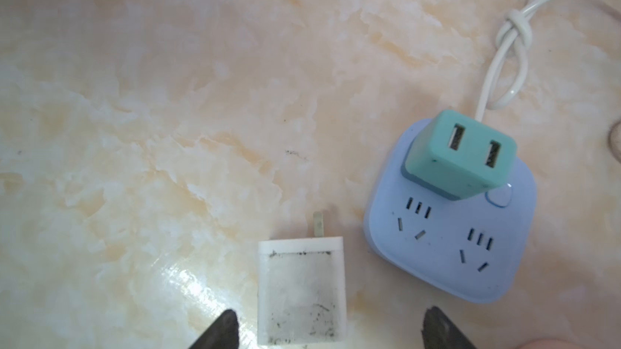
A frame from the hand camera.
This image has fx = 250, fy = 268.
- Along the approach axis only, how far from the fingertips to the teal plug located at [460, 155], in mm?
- About 50 mm.
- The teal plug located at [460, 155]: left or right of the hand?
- Right!
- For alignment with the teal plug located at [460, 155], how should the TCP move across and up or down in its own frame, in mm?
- Right 62 mm, up 45 mm.
